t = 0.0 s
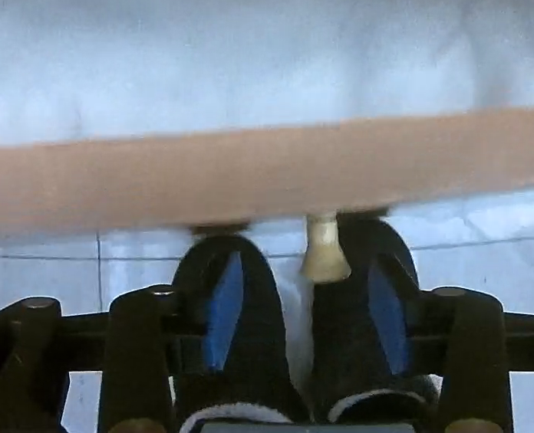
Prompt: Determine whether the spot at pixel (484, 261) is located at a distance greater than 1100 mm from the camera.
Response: no

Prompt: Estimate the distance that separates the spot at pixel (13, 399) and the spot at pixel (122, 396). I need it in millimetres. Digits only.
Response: 15

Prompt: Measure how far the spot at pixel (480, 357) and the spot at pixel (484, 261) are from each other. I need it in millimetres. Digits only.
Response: 510

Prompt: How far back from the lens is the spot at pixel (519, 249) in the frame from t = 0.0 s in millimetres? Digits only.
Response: 558

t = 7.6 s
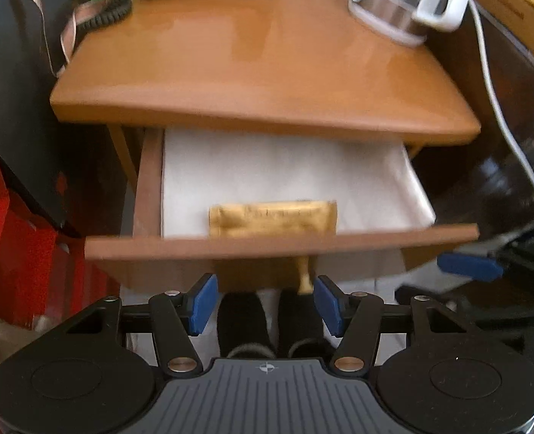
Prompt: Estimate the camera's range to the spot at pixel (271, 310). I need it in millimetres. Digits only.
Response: 588

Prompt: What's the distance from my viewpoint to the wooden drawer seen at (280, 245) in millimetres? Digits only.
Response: 198

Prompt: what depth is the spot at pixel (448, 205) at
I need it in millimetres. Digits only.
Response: 422

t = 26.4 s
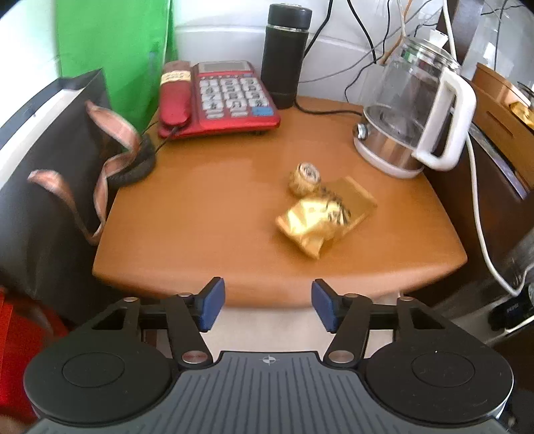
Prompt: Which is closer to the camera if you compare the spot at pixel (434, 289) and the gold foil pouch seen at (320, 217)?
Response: gold foil pouch seen at (320, 217)

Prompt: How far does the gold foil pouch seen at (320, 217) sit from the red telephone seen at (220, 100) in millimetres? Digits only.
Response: 232

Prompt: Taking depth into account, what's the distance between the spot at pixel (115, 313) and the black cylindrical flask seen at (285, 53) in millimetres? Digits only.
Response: 421

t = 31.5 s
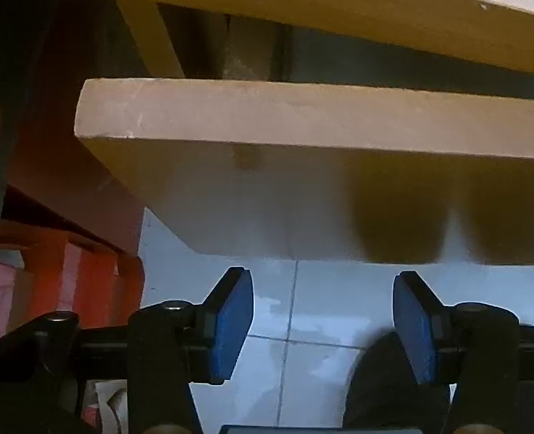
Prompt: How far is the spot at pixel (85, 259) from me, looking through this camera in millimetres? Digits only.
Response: 427

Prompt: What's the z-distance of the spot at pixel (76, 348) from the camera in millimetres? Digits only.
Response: 89

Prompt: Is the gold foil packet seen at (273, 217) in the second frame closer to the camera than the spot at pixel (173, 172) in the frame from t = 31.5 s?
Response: no

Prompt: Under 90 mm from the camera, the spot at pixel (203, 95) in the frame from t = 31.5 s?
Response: no

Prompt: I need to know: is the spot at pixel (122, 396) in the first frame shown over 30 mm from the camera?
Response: yes

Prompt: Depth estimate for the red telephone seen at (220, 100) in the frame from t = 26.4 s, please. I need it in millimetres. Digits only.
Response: 339

